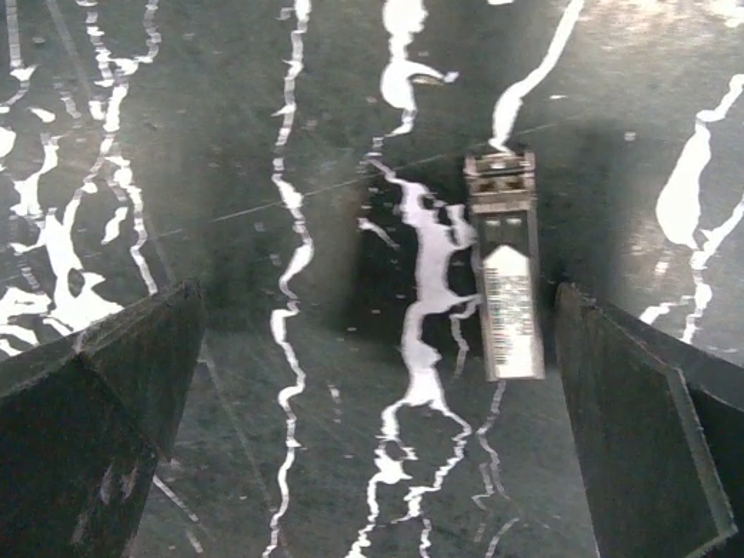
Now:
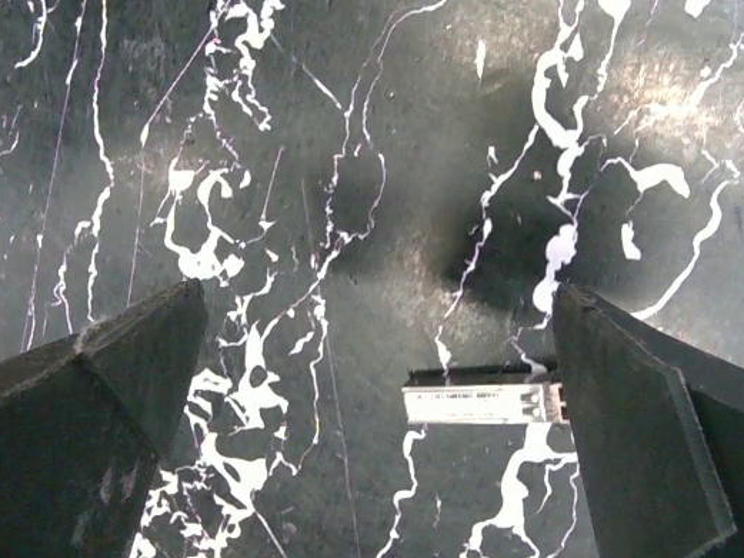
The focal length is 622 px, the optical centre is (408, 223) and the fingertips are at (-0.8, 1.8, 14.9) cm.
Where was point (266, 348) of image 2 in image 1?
[76, 243]
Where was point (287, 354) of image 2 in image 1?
[101, 244]
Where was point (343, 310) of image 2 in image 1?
[153, 169]
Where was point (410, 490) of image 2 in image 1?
[297, 385]
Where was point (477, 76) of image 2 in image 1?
out of view
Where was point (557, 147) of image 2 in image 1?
out of view
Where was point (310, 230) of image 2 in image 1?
[80, 71]
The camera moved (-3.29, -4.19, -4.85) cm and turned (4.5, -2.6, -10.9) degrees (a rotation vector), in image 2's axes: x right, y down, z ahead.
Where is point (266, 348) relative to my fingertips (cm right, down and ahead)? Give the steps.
Match in image 1: (76, 243)
Lens distortion: small
Without the rotation = (76, 243) rotated by (-4.5, 2.6, 10.9) degrees = (108, 231)
Shift in x = 108 − 266 = -158 px
Pixels from centre = 108 − 408 = -300 px
Depth = (focal length × move right − pixels from centre × move ahead) / shift = (622 × (-3.29) − (-300) × (-4.85)) / (-158) = (-2046.38 − 1455) / (-158) = -3501.38 / (-158) = 22.2 cm
Right of the camera = (x − centre x) × depth / focal length = (266 − 408) × 22.2 / 622 = -5.1 cm
Down from the camera = (y − centre y) × depth / focal length = (348 − 223) × 22.2 / 622 = 4.5 cm
From the fingertips = (right, down, depth) − fingertips = (-5.1, 4.5, 22.2) − (-0.8, 1.8, 14.9) = (-4.3, 2.7, 7.3) cm
Between the fingers? no
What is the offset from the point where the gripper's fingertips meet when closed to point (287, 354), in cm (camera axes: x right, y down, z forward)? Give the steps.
Match in image 1: (101, 244)
Lens distortion: small
Without the rotation = (101, 244) rotated by (-4.5, 2.6, 10.9) degrees = (132, 237)
Shift in x = 132 − 287 = -155 px
Pixels from centre = 132 − 408 = -276 px
Depth = (focal length × move right − pixels from centre × move ahead) / shift = (622 × (-3.29) − (-276) × (-4.85)) / (-155) = (-2046.38 − 1338.6) / (-155) = -3384.98 / (-155) = 21.8 cm
Right of the camera = (x − centre x) × depth / focal length = (287 − 408) × 21.8 / 622 = -4.2 cm
Down from the camera = (y − centre y) × depth / focal length = (354 − 223) × 21.8 / 622 = 4.6 cm
From the fingertips = (right, down, depth) − fingertips = (-4.2, 4.6, 21.8) − (-0.8, 1.8, 14.9) = (-3.4, 2.8, 6.9) cm
Between the fingers? no
